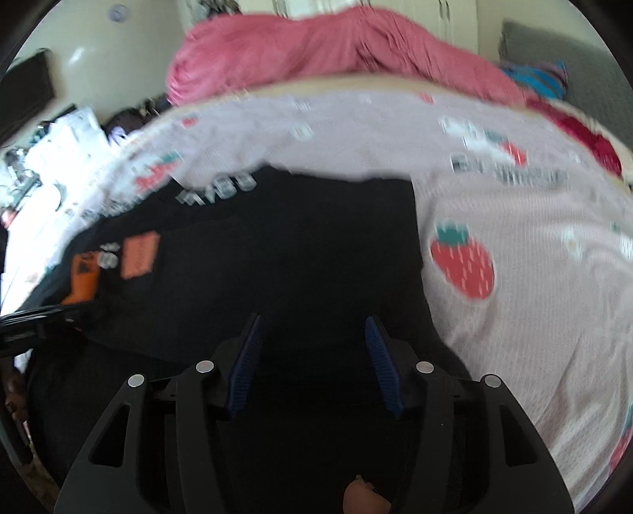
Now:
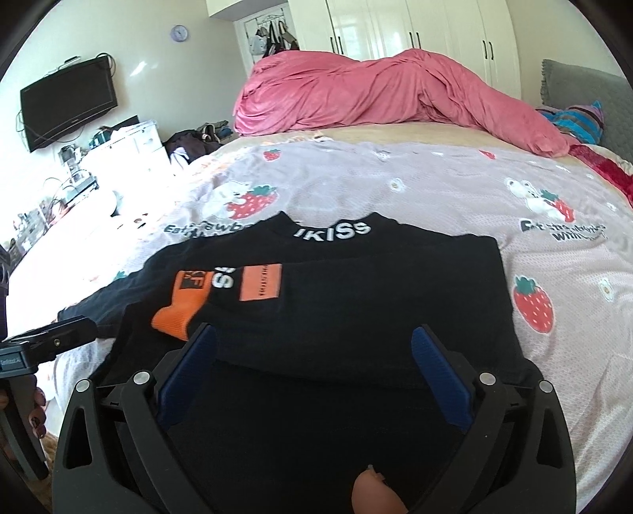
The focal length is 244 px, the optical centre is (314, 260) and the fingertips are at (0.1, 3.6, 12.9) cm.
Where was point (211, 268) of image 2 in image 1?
[98, 247]
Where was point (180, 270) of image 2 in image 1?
[76, 254]
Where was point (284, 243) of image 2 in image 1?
[169, 211]
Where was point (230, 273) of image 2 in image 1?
[115, 251]
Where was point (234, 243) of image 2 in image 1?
[127, 218]
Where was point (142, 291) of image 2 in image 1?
[56, 283]
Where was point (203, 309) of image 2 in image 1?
[95, 294]
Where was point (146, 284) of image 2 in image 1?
[60, 275]
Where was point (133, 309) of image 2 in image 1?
[48, 303]
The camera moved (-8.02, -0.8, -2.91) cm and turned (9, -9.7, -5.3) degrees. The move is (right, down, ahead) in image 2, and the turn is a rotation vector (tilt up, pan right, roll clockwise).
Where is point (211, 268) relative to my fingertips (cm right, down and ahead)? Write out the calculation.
Match in image 1: (98, 247)
Lens distortion: too large to triangulate
Depth by eye ≈ 26.9 cm
Right of the camera ≈ -12.1 cm
Down from the camera ≈ 1.0 cm
From the fingertips = (right, down, depth) − fingertips = (-12.1, 1.0, 26.9) − (0.1, 3.6, 12.9) = (-12.2, -2.6, 14.0) cm
If I closed now, would that point be between the fingertips? no
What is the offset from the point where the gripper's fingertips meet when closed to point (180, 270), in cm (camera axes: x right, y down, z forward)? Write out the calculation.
Match in image 1: (76, 254)
Lens distortion: too large to triangulate
Depth by eye ≈ 27.3 cm
Right of the camera ≈ -16.8 cm
Down from the camera ≈ 1.3 cm
From the fingertips = (right, down, depth) − fingertips = (-16.8, 1.3, 27.3) − (0.1, 3.6, 12.9) = (-16.9, -2.3, 14.4) cm
If I closed now, would that point be between the fingertips? no
